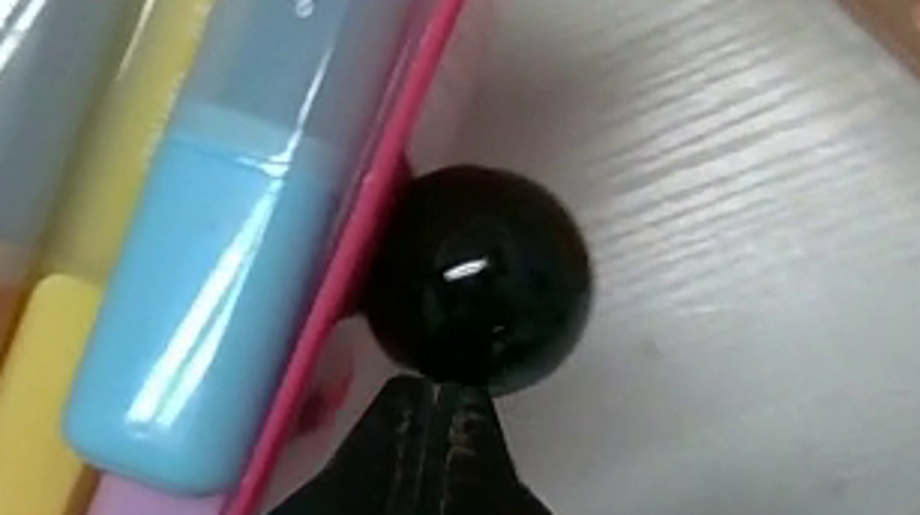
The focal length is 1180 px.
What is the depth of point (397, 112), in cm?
12.8
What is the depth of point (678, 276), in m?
0.286
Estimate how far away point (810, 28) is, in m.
0.285
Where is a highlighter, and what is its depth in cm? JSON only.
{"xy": [274, 124], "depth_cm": 12.6}
